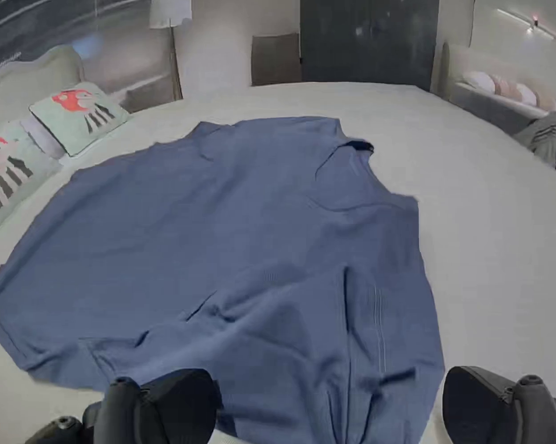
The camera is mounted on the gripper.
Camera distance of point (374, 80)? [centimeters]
239.3
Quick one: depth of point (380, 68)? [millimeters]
2291
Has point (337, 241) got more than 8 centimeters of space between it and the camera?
Yes
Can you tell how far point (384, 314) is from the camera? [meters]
0.134
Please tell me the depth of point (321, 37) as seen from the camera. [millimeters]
2190
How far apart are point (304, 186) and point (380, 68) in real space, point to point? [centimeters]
280.6
